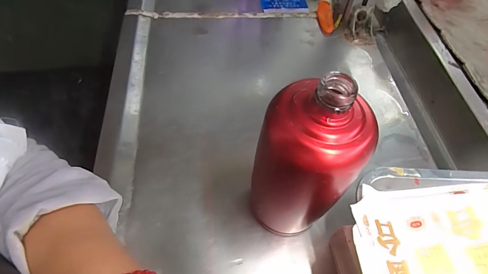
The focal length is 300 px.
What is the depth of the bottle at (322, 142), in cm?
26.4
